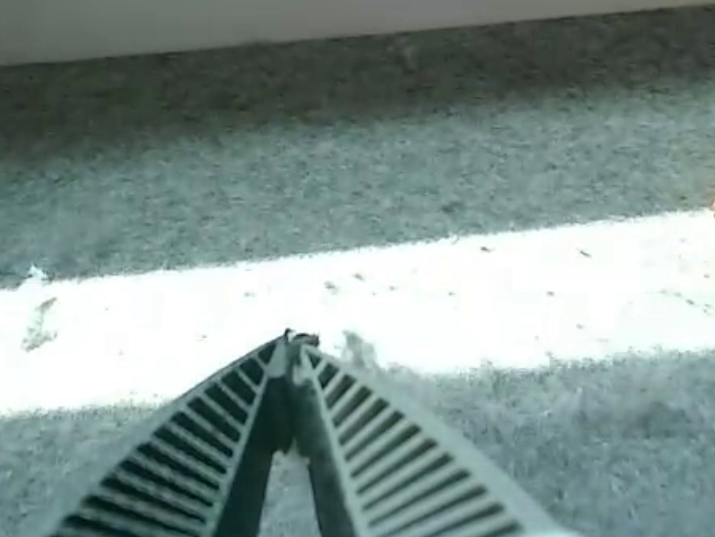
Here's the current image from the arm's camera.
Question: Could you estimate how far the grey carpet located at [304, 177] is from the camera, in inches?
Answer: 13.9 in from the camera.

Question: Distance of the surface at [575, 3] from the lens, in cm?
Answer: Roughly 46.8 cm from the viewpoint.

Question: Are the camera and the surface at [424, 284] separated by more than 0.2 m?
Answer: Yes.

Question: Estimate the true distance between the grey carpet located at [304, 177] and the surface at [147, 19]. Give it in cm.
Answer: They're about 16.4 cm apart.

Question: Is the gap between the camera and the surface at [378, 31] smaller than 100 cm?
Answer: Yes.

